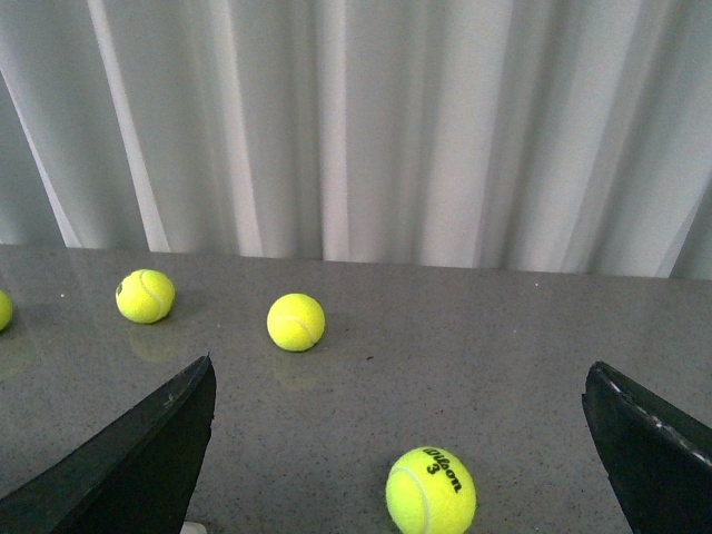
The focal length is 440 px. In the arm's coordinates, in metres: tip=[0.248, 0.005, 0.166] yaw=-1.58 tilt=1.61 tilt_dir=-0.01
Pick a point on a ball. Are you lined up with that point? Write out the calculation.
Ball: pixel (431, 497)
Going straight down, the gripper lands: below the image
Error right in the image ≈ 0.041 m
Error up in the image ≈ 0.125 m
Image right, in the arm's axes = (cos(yaw), sin(yaw)) = (cos(-1.58), sin(-1.58)) = (-0.009, -1.000)
Image up, in the arm's axes = (-sin(yaw), cos(yaw)) = (1.000, -0.009)
Move = error right × image right + error up × image up = 0.041 × (-0.009, -1.000) + 0.125 × (1.000, -0.009) = (0.125, -0.042) m
Target = tip + move = (0.248, 0.005) + (0.125, -0.042) = (0.373, -0.037) m
Length of the move = √(0.125² + (-0.042)²) = 0.132 m
Lined up (within 0.02 m)? 0.132 ≥ 0.02, so no
